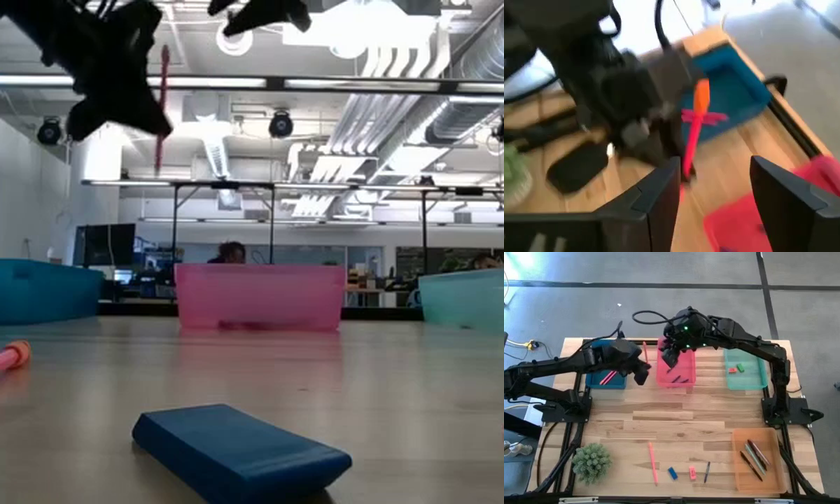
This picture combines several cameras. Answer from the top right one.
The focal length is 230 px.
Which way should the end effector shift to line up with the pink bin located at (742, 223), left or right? right
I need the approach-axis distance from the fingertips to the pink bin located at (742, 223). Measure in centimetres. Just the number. 23.2
